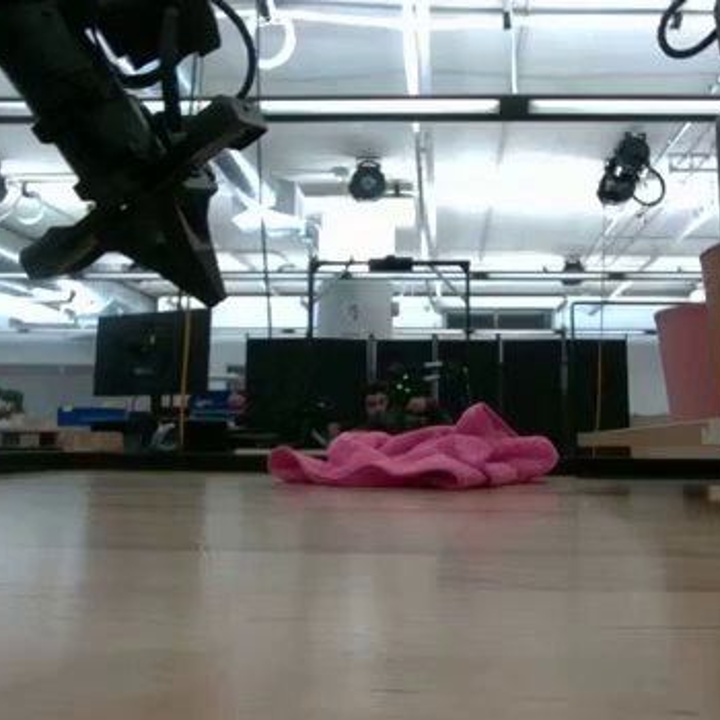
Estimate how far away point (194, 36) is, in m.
0.447
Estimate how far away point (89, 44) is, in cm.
41.6
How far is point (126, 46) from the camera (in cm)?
43.3
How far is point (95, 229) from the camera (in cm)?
43.0
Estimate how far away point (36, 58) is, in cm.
39.9
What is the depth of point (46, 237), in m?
0.425
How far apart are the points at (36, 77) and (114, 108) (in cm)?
4.5
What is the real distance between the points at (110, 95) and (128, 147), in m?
0.038
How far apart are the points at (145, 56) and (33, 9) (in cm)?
6.3
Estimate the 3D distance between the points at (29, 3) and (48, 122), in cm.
6.8
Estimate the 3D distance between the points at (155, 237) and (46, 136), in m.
0.083
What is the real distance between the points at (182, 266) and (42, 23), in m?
0.160
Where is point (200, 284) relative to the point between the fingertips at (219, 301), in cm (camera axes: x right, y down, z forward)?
-1.1, -1.1, -0.4
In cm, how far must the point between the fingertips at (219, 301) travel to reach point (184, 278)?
2.7
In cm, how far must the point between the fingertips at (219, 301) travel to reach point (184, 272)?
2.9
